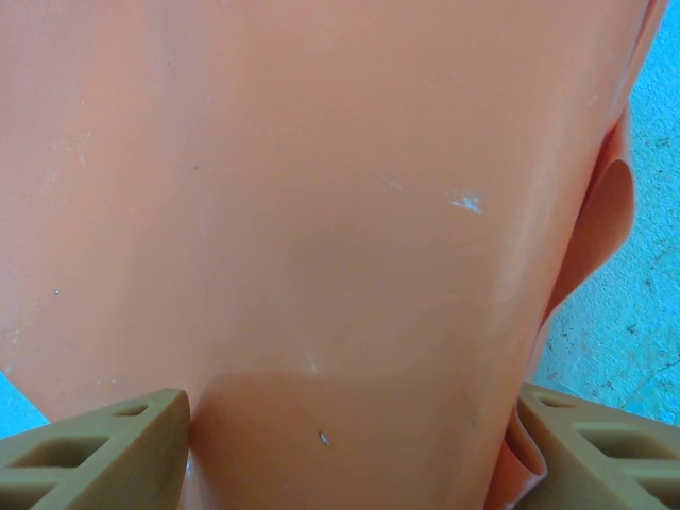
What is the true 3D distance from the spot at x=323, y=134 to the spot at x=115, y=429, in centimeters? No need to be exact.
Approximately 7 centimeters
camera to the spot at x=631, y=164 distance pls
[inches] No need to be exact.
Approximately 4 inches
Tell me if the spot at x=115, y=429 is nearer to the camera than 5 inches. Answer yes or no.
Yes
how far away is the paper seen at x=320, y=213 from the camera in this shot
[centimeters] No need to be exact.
Approximately 8 centimeters
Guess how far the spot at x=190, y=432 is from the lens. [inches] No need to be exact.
Approximately 4 inches
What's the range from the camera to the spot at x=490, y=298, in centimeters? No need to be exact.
Approximately 7 centimeters
